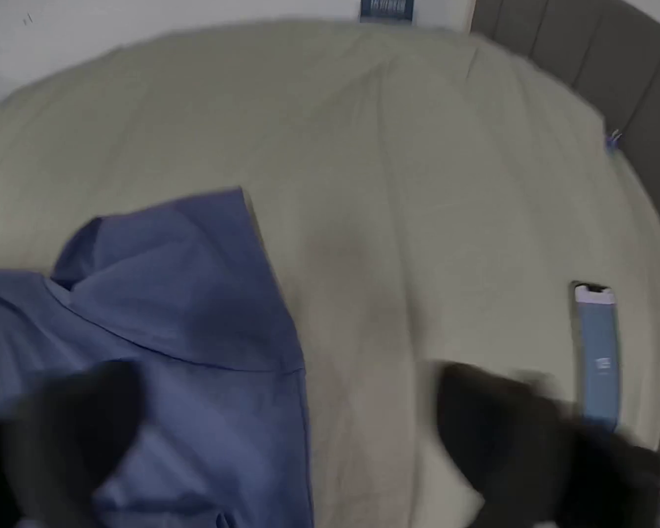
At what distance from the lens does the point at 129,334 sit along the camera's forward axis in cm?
17.8

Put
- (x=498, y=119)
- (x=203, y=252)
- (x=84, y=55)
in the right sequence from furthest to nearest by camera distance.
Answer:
(x=84, y=55) > (x=498, y=119) > (x=203, y=252)

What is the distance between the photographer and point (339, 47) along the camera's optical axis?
0.387 m

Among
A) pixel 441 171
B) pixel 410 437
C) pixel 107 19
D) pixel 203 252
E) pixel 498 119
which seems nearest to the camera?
pixel 410 437

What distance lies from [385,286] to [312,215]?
0.250 feet

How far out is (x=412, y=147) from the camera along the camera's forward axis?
0.847 ft

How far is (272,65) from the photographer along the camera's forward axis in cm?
34.0

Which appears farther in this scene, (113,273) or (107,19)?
(107,19)

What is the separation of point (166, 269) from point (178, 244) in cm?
3.1

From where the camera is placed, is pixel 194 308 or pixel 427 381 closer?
pixel 427 381

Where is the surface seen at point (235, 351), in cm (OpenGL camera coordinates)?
(-6.4, -6.2, -18.1)

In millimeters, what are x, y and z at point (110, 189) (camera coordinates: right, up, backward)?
(-213, 69, -207)

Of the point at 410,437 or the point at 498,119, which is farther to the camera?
the point at 498,119

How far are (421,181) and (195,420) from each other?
26.3 centimetres

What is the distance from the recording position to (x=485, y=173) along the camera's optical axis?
0.826 ft

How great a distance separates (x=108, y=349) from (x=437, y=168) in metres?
0.335

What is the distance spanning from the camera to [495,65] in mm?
399

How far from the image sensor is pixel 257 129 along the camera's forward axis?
256mm

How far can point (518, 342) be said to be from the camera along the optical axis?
179mm

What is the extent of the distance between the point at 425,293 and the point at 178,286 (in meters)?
0.186

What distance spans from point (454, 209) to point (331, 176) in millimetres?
111

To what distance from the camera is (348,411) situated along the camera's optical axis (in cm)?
15.4

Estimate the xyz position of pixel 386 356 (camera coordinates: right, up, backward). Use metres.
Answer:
(0.036, -0.058, -0.171)
